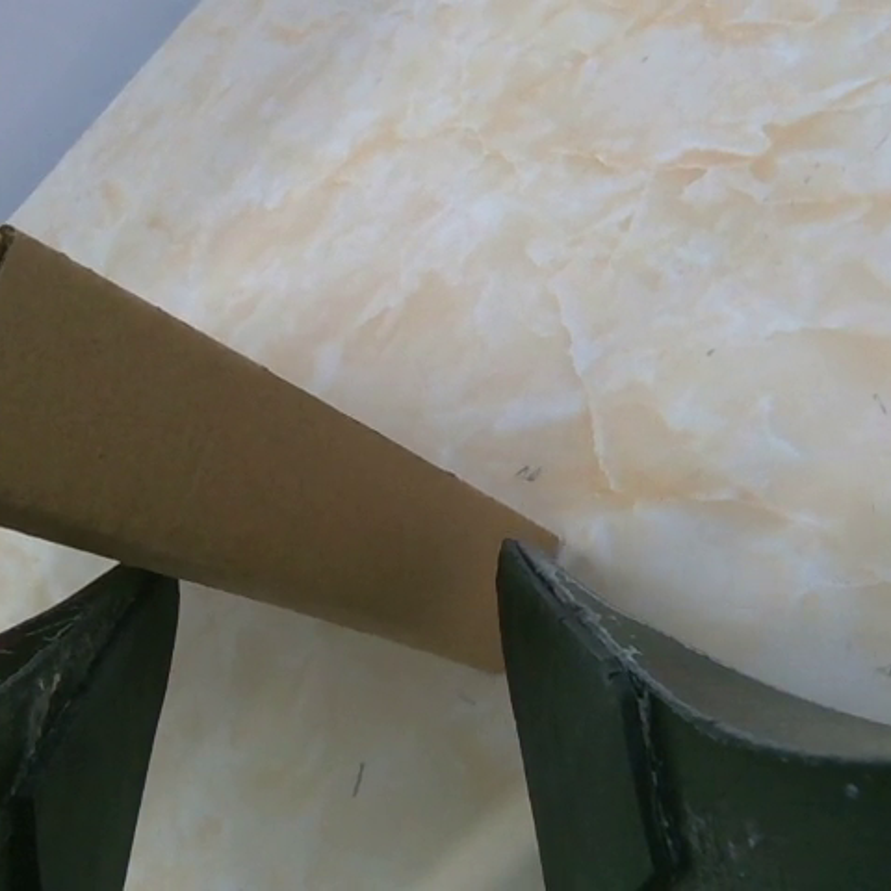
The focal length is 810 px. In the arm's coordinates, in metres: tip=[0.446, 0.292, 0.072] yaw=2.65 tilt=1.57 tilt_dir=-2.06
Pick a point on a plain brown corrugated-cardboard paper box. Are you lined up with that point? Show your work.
Plain brown corrugated-cardboard paper box: pixel (110, 437)
Where the gripper would land if it went straight down: (337, 561)
Offset right in the image: about 0.003 m
Offset up in the image: about -0.011 m (as if seen from straight overhead; perspective puts the point's pixel above the landing spot)
Image right, in the arm's axes = (cos(yaw), sin(yaw)) = (cos(2.65), sin(2.65)) = (-0.882, 0.472)
Image up, in the arm's axes = (-sin(yaw), cos(yaw)) = (-0.472, -0.882)
Move = offset right * image right + offset up * image up = 0.003 * (-0.882, 0.472) + (-0.011) * (-0.472, -0.882) = (0.003, 0.011) m
Target = tip + move = (0.446, 0.292) + (0.003, 0.011) = (0.449, 0.303) m
Distance to move = sqrt(0.003^2 + 0.011^2) = 0.011 m
Lined up (within 0.02 m)? 0.011 < 0.02, so yes
